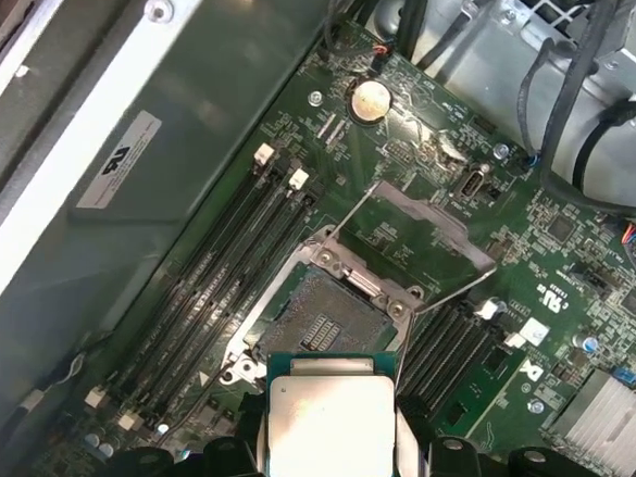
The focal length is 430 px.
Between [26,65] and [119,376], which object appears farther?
[119,376]

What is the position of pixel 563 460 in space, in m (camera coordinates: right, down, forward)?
(0.057, 0.052, 0.100)

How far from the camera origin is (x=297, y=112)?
22.6 centimetres

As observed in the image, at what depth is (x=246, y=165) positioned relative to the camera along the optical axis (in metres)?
0.22

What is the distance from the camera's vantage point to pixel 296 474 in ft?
0.46

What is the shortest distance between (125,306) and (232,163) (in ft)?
0.31

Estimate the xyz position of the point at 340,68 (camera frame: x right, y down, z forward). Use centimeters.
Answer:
(1.2, -8.8, 22.5)

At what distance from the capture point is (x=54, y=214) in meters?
0.08

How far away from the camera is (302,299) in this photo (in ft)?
0.74

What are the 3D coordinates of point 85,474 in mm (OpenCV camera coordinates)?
(-129, 131, 229)

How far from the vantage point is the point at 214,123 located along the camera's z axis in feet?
0.55

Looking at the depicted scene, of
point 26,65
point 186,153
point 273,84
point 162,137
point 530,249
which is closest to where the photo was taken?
point 26,65

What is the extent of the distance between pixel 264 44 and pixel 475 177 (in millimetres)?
123

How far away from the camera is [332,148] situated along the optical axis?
8.94 inches

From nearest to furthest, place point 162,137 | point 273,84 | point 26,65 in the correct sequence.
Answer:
point 26,65 → point 162,137 → point 273,84

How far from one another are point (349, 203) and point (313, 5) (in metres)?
0.09

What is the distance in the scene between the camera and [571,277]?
0.779 feet

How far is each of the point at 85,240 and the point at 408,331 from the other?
6.23 inches

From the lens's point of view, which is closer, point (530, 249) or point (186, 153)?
point (186, 153)

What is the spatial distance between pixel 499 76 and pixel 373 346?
166mm

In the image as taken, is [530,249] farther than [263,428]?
Yes

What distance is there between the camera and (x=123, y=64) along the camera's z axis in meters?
0.07

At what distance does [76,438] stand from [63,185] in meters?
0.21
